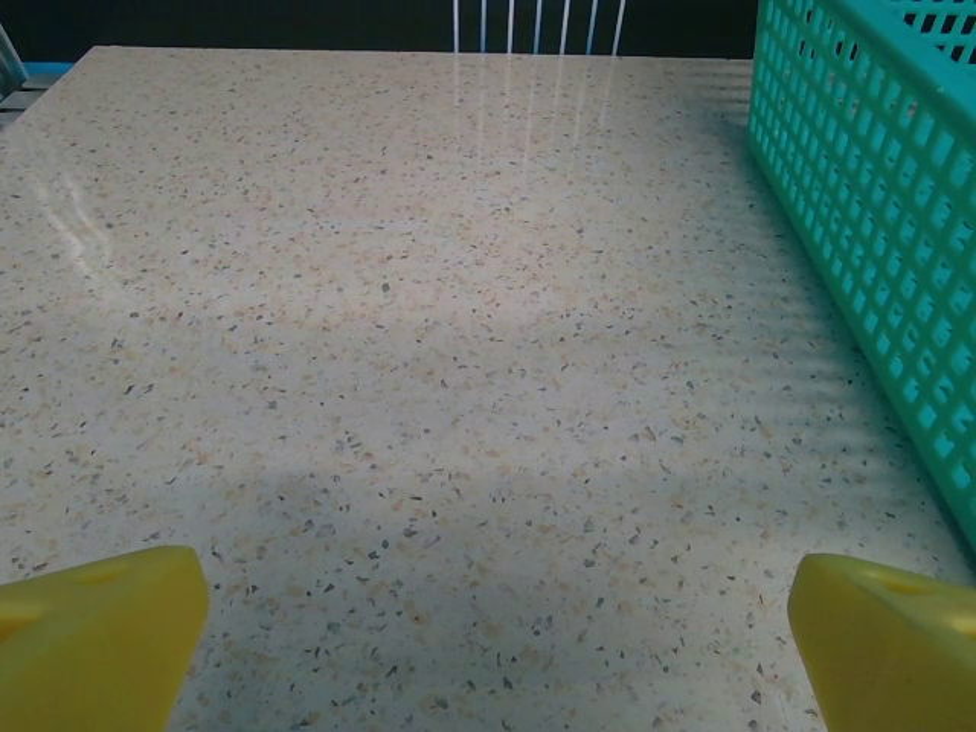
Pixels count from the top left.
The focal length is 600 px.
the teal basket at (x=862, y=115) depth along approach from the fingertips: 14.9cm
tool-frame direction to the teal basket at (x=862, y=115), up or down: up
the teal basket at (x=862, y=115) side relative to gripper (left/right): right
